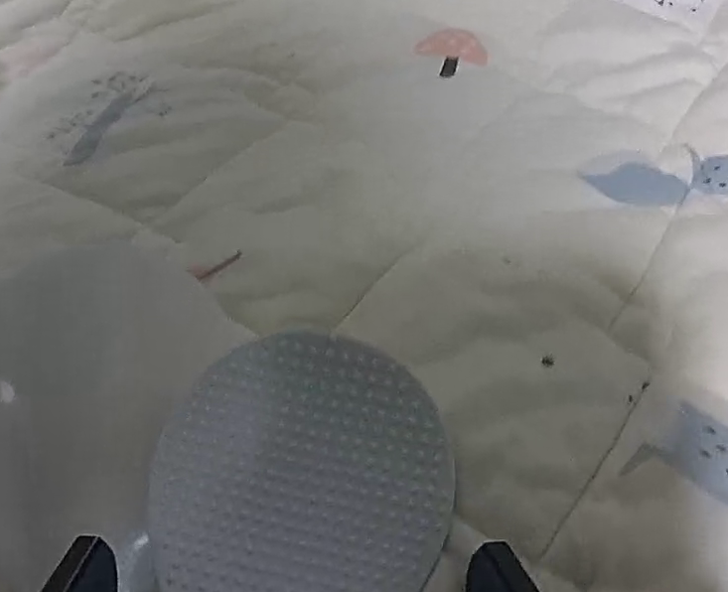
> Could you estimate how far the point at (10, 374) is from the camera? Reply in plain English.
The camera sees the point at (10, 374) at a depth of 12.5 cm.
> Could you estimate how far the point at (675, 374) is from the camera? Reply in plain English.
The camera sees the point at (675, 374) at a depth of 14.4 cm.
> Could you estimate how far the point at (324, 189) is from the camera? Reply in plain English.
The camera sees the point at (324, 189) at a depth of 18.9 cm.
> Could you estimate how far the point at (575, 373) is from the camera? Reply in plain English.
The camera sees the point at (575, 373) at a depth of 14.5 cm.
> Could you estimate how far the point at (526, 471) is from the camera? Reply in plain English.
The camera sees the point at (526, 471) at a depth of 13.1 cm.
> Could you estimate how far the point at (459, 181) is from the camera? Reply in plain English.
The camera sees the point at (459, 181) at a depth of 18.8 cm.
